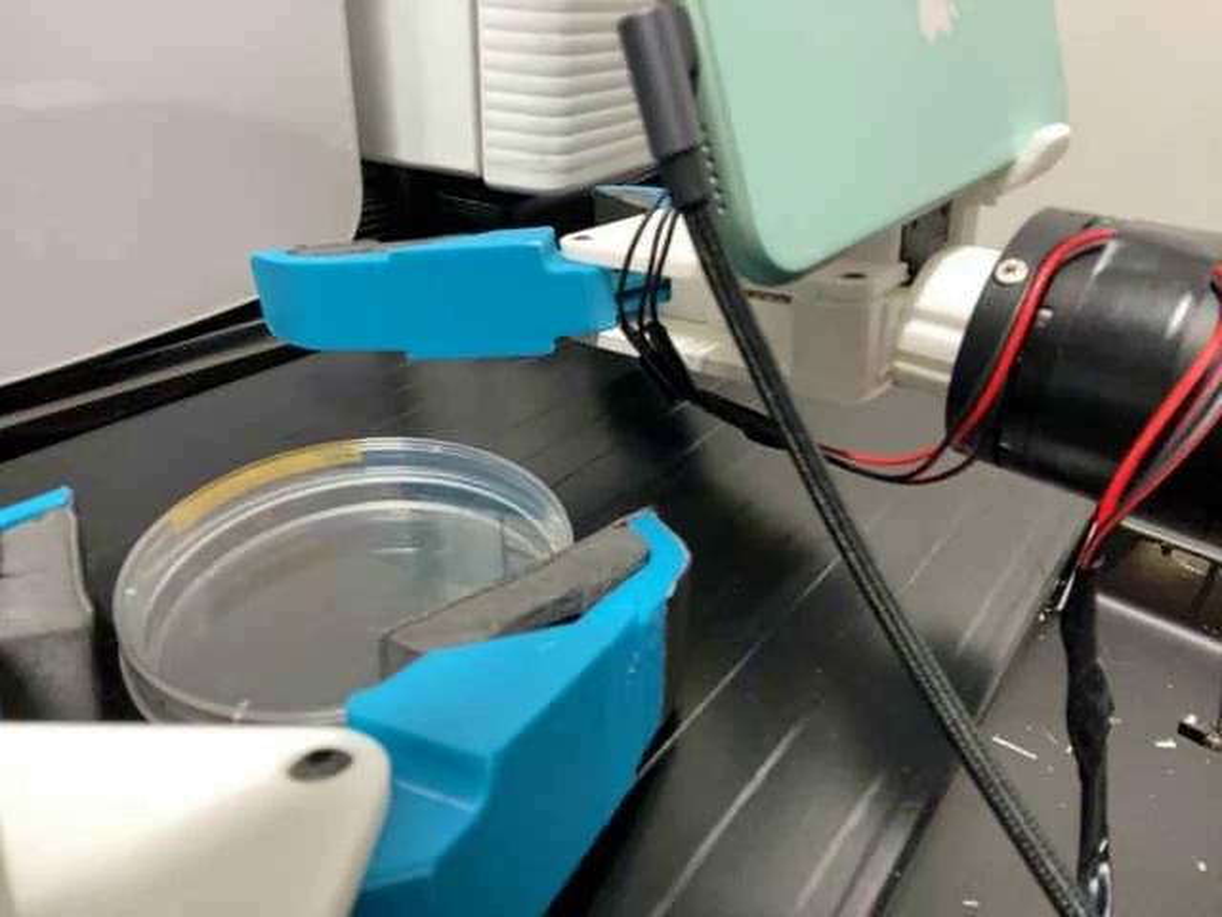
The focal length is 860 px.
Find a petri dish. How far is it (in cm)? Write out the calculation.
Pixel: (277, 602)
Edge pixels: (132, 698), (477, 449)
Size in the image = sqrt((477 - 132)^2 + (698 - 449)^2) = 425 px
Actual size: about 9.1 cm
Depth = focal length * actual size / size in the image = 860 * 9.1 / 425 = 18.4 cm
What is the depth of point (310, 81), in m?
0.32
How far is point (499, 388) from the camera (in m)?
0.28
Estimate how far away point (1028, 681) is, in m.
0.37
